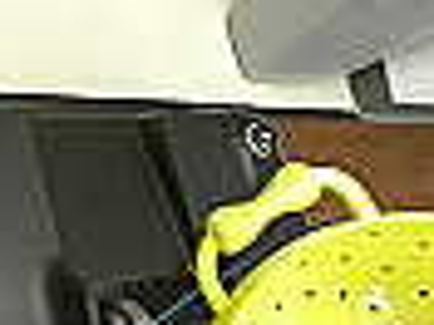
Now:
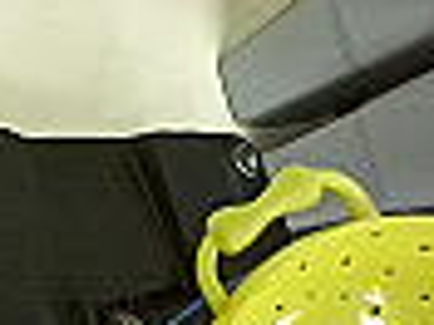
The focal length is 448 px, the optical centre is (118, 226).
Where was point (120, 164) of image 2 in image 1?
[125, 144]
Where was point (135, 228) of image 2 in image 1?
[141, 212]
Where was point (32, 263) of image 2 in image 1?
[30, 247]
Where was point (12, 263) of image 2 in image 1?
[9, 247]
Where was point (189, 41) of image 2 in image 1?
[202, 19]
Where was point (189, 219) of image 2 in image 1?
[197, 202]
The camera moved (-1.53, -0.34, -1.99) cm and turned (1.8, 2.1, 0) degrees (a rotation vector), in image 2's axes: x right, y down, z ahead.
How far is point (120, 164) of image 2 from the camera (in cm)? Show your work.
Same point in image 1: (125, 144)
Lens distortion: small
Without the rotation = (125, 144) rotated by (-1.8, -2.1, 0) degrees = (109, 158)
Parallax in x = 109 - 120 = -11 px
Pixels from centre = 109 - 118 = -9 px
Depth = (focal length * move right - pixels from centre * move ahead) / parallax = (448 * (-1.53) - (-9) * (-1.99)) / (-11) = (-685.44 - 17.91) / (-11) = -703.35 / (-11) = 63.9 cm
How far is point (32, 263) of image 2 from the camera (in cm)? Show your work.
Same point in image 1: (30, 247)
Lens distortion: small
Without the rotation = (30, 247) rotated by (-1.8, -2.1, 0) degrees = (13, 261)
Parallax in x = 13 - 32 = -19 px
Pixels from centre = 13 - 118 = -105 px
Depth = (focal length * move right - pixels from centre * move ahead) / parallax = (448 * (-1.53) - (-105) * (-1.99)) / (-19) = (-685.44 - 208.95) / (-19) = -894.39 / (-19) = 47.1 cm
